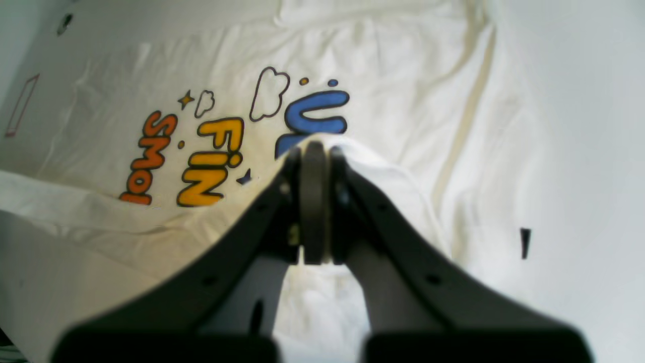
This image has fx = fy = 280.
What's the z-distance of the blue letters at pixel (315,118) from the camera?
~8.8 inches.
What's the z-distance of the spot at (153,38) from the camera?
~15.5 inches.
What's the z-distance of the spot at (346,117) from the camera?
~8.3 inches.
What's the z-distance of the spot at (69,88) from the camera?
~18.5 inches.
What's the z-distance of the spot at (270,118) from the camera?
~9.7 inches.
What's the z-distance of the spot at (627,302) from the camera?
~4.8 inches.
